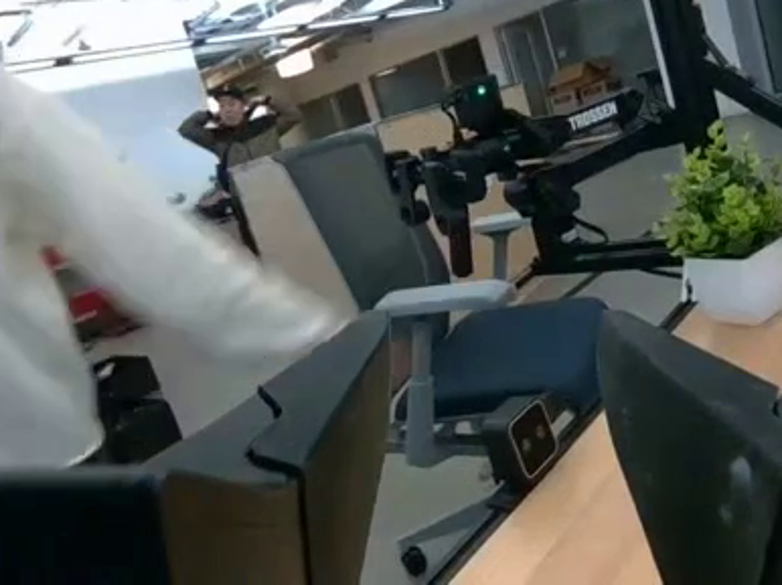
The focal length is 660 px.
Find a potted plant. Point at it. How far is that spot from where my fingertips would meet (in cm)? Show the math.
Where the fingertips would meet: at (491, 337), depth ≈ 10.9 cm
Potted plant: at (724, 223), depth ≈ 56.9 cm
Ahead = object depth - fingertip depth = 56.9 - 10.9 = 46.0 cm
Right of the fingertips ≈ 24.8 cm
Down from the fingertips ≈ -2.0 cm
Total distance = √(ahead² + right² + down²) = √(46.0² + 24.8² + (-2.0)²) = 52.3 cm
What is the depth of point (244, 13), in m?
5.140
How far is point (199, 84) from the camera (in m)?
5.137
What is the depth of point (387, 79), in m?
5.115
